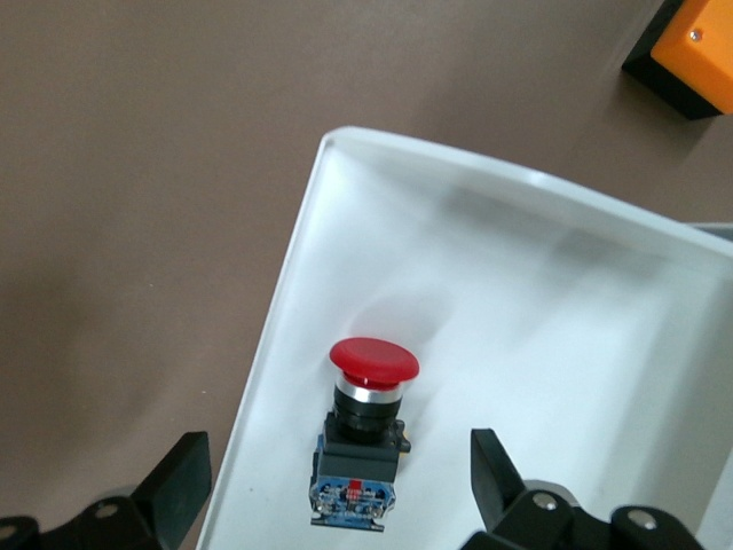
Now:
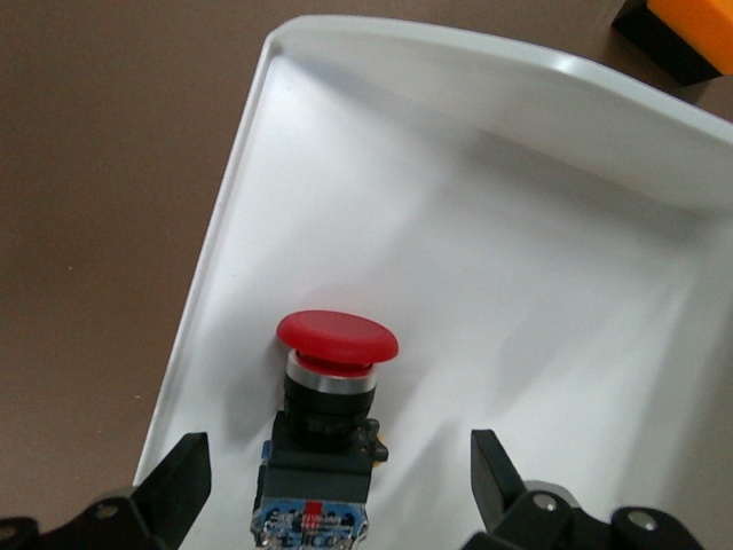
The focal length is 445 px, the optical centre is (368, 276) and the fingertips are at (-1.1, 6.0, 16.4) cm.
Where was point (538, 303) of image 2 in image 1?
[534, 329]
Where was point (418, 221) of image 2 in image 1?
[439, 270]
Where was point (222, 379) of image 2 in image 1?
[288, 387]
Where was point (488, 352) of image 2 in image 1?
[493, 367]
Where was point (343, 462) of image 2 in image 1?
[377, 452]
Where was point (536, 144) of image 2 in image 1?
[531, 210]
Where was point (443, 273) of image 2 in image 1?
[458, 308]
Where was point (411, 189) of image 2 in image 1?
[434, 246]
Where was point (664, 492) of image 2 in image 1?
[649, 463]
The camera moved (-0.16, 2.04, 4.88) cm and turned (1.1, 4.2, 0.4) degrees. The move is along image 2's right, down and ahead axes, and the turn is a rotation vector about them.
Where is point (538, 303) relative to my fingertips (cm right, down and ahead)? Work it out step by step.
In image 1: (534, 329)
Lens distortion: small
With the camera's turn undone = (534, 329) rotated by (-1.1, -4.2, -0.4) degrees = (498, 335)
Shift in x = 498 - 538 = -40 px
Pixels from centre = 498 - 368 = 130 px
Depth = (focal length × move right - pixels from centre × move ahead) / shift = (445 × (-0.16) - 130 × 4.88) / (-40) = (-71.2 - 634.4) / (-40) = -705.6 / (-40) = 17.6 cm
Right of the camera = (x - centre x) × depth / focal length = (538 - 368) × 17.6 / 445 = 6.7 cm
Down from the camera = (y - centre y) × depth / focal length = (303 - 276) × 17.6 / 445 = 1.1 cm
From the fingertips = (right, down, depth) - fingertips = (6.7, 1.1, 17.6) - (-1.1, 6.0, 16.4) = (7.8, -4.9, 1.2) cm
Between the fingers? no
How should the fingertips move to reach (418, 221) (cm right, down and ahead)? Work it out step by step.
In image 1: (439, 270)
Lens distortion: small
With the camera's turn undone = (439, 270) rotated by (-1.1, -4.2, -0.4) degrees = (406, 278)
Shift in y = 278 - 221 = 57 px
Pixels from centre = 278 - 276 = 2 px
Depth = (focal length × move down - pixels from centre × move ahead) / shift = (445 × 2.04 - 2 × 4.88) / 57 = (907.8 - 9.76) / 57 = 898.04 / 57 = 15.8 cm
Right of the camera = (x - centre x) × depth / focal length = (418 - 368) × 15.8 / 445 = 1.8 cm
Down from the camera = (y - centre y) × depth / focal length = (221 - 276) × 15.8 / 445 = -2.0 cm
From the fingertips = (right, down, depth) - fingertips = (1.8, -2.0, 15.8) - (-1.1, 6.0, 16.4) = (2.9, -8.0, -0.6) cm
Between the fingers? no
